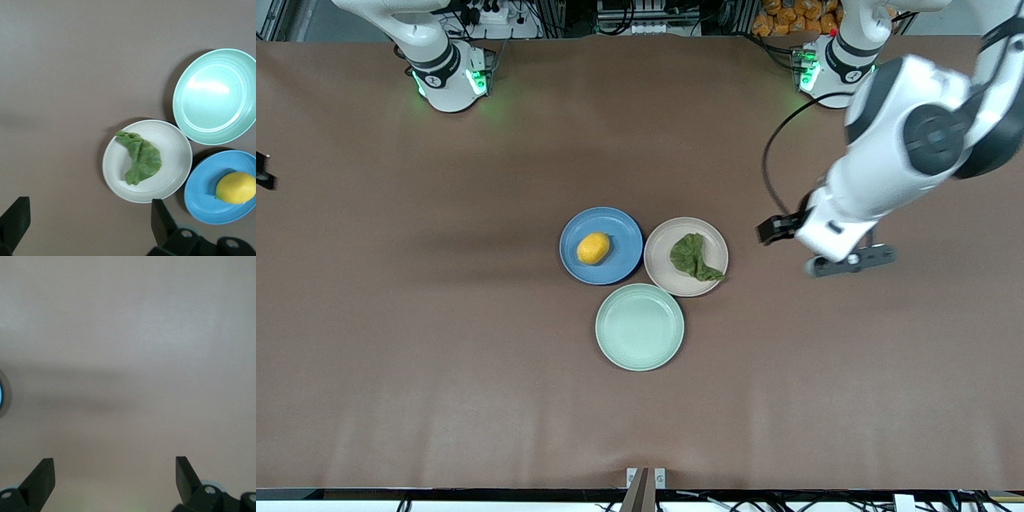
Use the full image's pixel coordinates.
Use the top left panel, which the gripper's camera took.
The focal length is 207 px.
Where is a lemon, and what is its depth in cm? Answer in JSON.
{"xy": [236, 187], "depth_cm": 44.8}
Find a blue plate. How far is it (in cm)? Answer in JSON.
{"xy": [201, 200], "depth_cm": 50.3}
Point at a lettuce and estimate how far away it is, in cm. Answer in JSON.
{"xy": [141, 157], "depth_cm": 45.1}
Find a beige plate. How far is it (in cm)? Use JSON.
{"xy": [173, 176], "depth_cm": 47.3}
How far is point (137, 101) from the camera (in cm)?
43.7
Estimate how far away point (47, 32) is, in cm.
38.9
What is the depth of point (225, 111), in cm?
44.7
